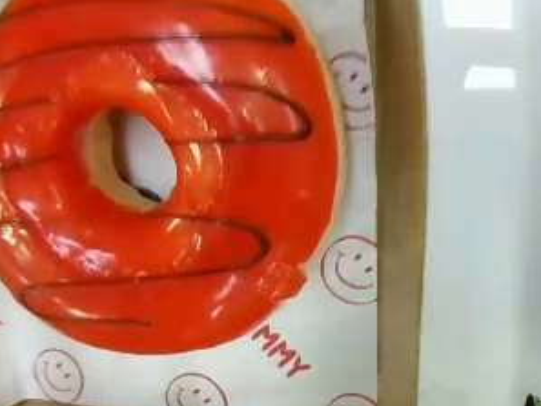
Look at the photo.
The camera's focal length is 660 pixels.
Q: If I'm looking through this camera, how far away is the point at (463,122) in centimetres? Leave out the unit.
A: 15.0
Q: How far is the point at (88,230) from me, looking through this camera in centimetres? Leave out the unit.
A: 14.1
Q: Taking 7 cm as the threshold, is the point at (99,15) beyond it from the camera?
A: yes
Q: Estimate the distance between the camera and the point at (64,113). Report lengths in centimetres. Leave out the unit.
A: 13.5
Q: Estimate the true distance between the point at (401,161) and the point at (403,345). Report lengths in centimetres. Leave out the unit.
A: 4.3
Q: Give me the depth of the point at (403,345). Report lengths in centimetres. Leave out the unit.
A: 14.8
